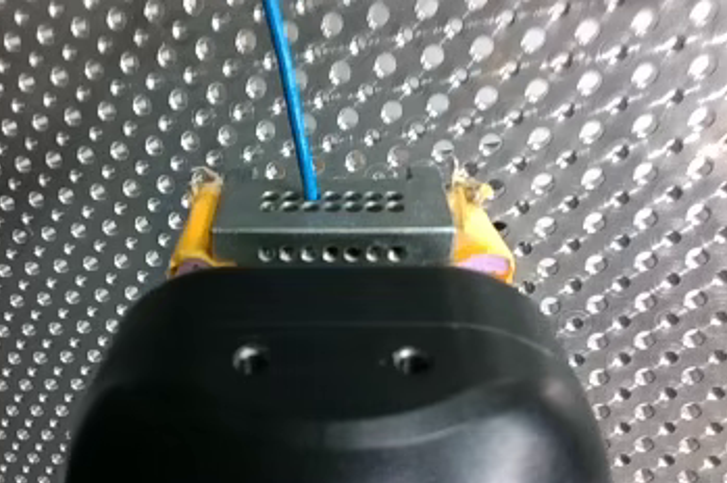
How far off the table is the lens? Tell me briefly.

It's 27.8 cm up.

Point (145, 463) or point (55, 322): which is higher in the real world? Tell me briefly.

It's point (145, 463).

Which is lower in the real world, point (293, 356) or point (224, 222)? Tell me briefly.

It's point (224, 222).

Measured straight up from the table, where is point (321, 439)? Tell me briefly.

Its height is 22.6 cm.

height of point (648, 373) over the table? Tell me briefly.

It's 0.0 cm up.

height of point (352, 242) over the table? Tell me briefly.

Its height is 17.2 cm.

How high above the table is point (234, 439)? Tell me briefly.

Its height is 22.7 cm.

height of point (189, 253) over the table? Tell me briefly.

It's 17.7 cm up.

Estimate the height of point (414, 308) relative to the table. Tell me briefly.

Its height is 20.2 cm.

